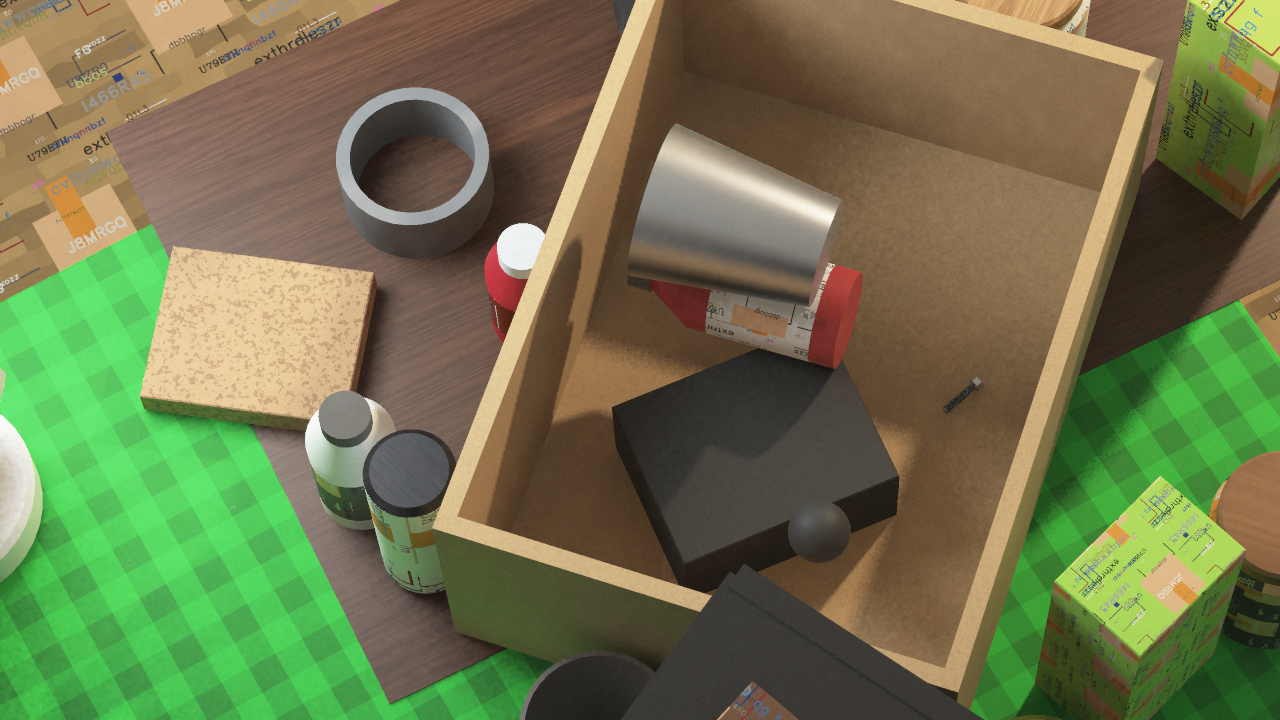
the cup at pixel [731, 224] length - 11 cm
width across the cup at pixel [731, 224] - 8 cm
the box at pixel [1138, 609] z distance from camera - 213 cm
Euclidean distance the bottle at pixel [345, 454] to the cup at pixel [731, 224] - 26 cm
